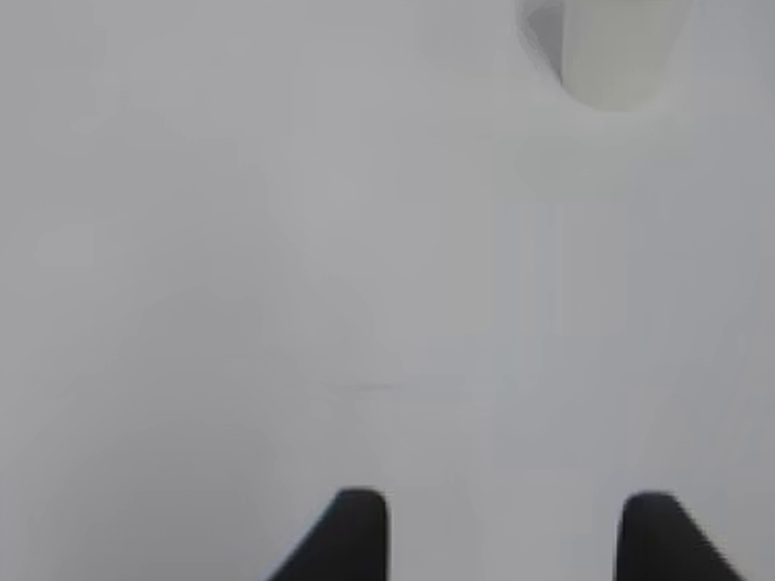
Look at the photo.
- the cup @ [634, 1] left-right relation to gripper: Right.
